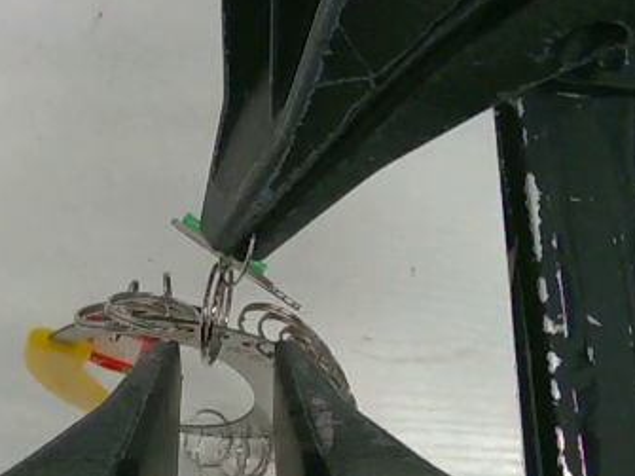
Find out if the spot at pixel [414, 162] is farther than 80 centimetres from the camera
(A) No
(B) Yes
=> (A)
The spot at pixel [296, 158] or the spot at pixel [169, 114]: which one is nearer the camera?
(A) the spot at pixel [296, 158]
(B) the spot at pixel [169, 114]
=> (A)
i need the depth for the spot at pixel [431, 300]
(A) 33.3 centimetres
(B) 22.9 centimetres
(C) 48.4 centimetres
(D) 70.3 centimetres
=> (A)
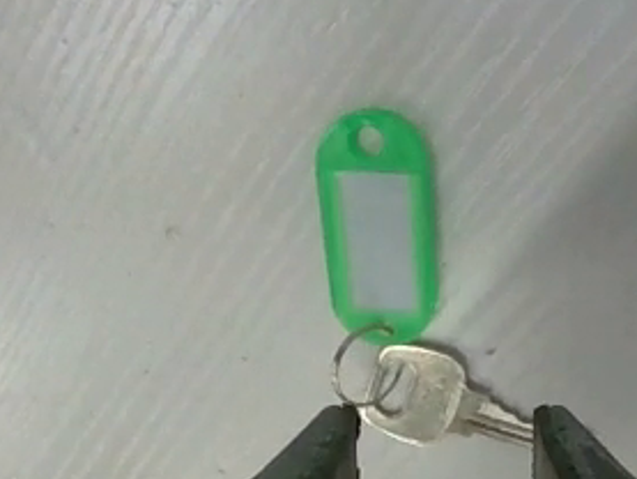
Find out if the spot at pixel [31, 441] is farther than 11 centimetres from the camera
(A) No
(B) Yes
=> (B)
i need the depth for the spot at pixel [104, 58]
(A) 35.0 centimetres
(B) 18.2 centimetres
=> (B)
